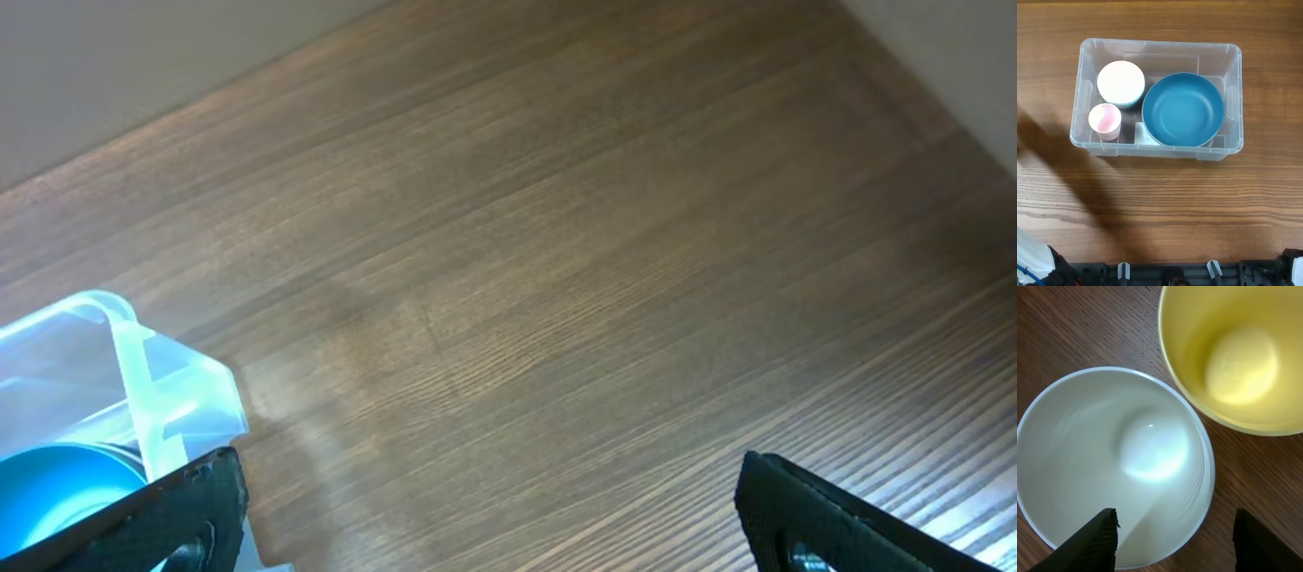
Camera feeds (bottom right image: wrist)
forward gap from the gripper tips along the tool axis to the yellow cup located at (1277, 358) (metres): 0.096
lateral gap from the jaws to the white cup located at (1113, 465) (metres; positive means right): -0.041
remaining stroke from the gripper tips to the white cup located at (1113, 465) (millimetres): 72
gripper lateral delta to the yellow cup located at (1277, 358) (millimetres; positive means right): +64
